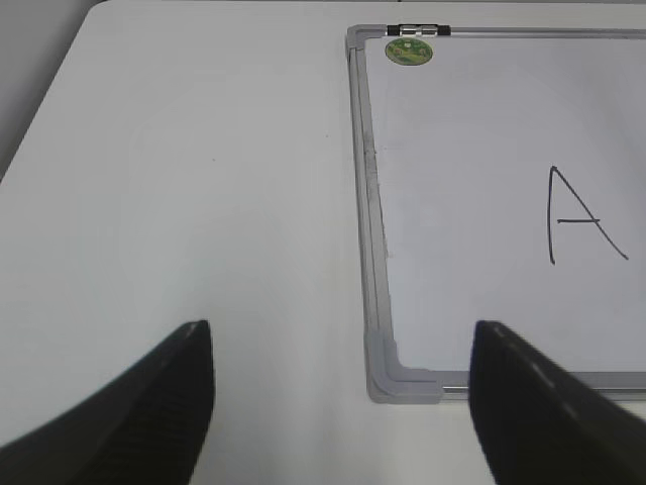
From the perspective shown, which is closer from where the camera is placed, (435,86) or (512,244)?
(512,244)

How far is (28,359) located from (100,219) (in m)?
0.125

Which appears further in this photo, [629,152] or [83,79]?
[83,79]

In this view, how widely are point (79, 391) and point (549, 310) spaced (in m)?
0.337

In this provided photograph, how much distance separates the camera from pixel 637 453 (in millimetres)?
66

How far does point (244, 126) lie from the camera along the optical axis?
19.70 inches

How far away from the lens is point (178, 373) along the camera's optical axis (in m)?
0.097

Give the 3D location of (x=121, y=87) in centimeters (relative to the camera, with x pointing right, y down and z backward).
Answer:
(-21.6, -14.8, -53.5)

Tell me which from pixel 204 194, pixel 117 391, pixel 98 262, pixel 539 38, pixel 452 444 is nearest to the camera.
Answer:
pixel 117 391

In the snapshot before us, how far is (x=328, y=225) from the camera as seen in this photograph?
42.5 cm

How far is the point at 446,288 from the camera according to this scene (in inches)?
15.11

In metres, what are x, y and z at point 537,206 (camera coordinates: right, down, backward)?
(0.186, -0.017, -0.435)

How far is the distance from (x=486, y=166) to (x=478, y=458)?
258 millimetres

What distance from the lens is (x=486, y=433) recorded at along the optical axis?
10.8 cm

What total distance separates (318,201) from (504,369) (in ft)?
1.150

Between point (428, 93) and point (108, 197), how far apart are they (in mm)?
335

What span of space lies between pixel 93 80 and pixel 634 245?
21.59 inches

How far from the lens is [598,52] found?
0.580 meters

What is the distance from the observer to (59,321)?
36.5 centimetres

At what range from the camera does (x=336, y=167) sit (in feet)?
1.534

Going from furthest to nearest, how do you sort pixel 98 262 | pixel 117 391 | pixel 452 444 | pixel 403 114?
pixel 403 114, pixel 98 262, pixel 452 444, pixel 117 391

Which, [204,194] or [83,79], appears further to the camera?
[83,79]

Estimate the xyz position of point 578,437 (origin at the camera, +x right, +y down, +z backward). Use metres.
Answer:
(0.036, 0.030, -0.071)
